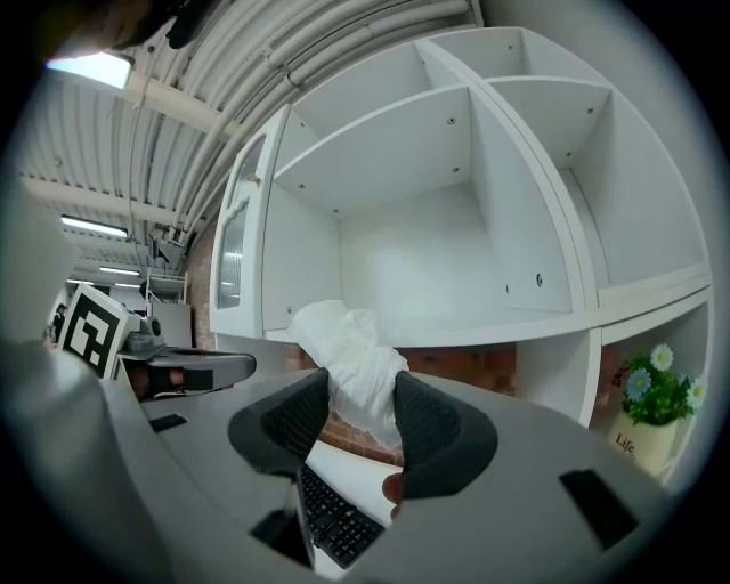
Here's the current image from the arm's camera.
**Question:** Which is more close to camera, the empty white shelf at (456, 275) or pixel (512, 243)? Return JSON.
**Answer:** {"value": "pixel (512, 243)"}

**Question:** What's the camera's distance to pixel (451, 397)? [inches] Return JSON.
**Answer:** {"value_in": 3}

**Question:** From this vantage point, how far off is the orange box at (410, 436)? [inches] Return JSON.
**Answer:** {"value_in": null}

